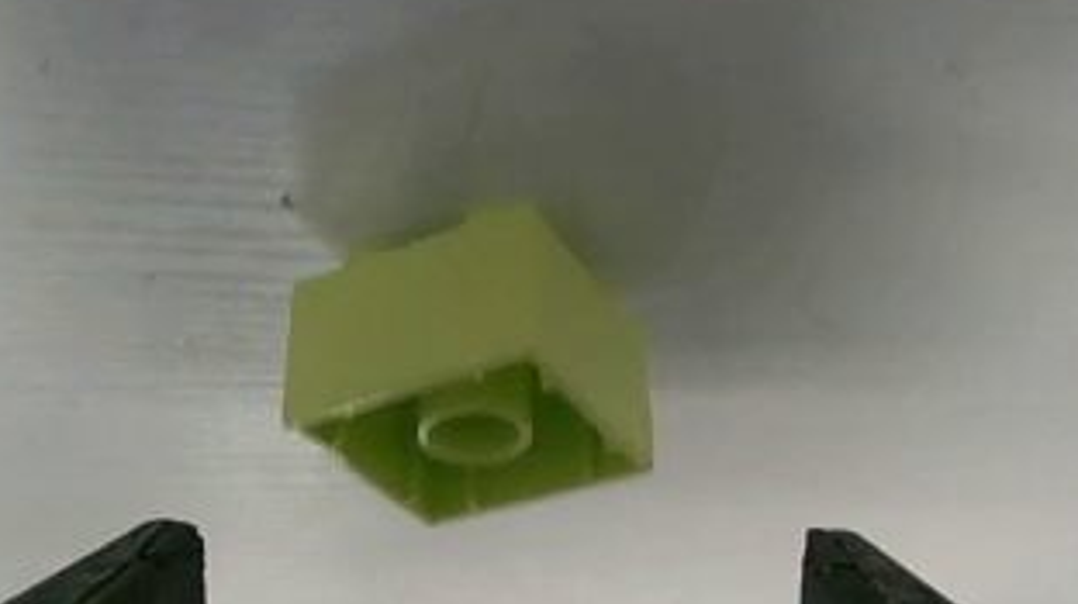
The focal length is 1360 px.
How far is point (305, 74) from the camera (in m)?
0.13
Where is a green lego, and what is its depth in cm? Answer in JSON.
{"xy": [457, 364], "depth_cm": 14.0}
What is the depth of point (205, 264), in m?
0.16
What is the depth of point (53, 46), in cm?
13.0
